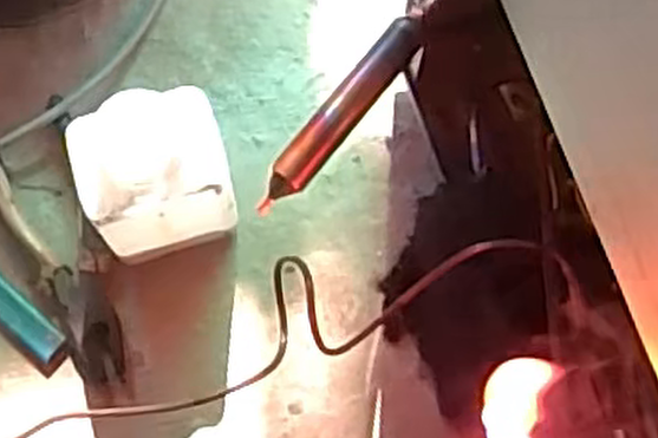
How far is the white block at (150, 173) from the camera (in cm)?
54.6
